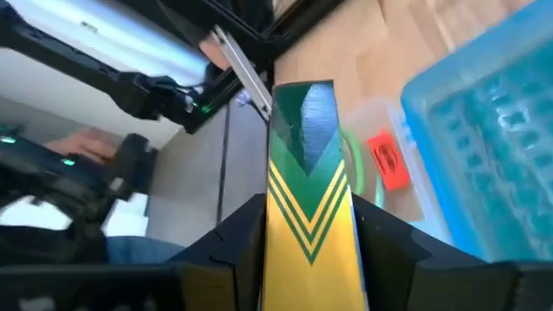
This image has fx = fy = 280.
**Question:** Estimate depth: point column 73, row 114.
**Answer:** 274.2 cm

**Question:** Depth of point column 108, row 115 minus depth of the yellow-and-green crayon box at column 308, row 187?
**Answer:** 272.3 cm

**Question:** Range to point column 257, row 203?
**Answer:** 9.5 cm

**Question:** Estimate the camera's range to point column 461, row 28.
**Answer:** 24.6 cm

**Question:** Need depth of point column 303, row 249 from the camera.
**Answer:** 8.1 cm

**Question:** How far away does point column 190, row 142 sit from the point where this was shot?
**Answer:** 282.5 cm

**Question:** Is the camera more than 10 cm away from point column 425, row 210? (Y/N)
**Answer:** Y

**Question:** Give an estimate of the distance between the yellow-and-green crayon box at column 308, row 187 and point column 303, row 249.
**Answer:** 2.0 cm

